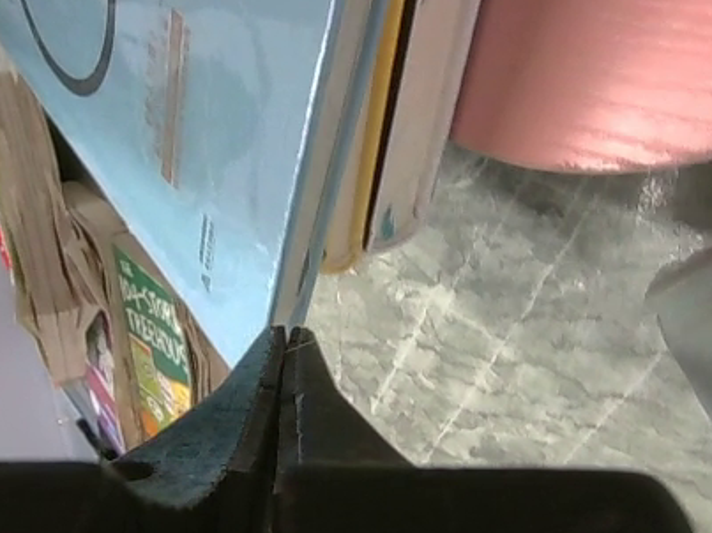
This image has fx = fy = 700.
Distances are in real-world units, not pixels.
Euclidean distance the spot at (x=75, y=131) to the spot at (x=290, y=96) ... 11 cm
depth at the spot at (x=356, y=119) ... 13 cm
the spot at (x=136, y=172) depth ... 18 cm
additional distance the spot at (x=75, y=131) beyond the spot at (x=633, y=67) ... 8 cm
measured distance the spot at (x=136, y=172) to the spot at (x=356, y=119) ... 8 cm
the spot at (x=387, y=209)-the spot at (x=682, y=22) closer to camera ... the spot at (x=682, y=22)
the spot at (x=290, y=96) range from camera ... 12 cm
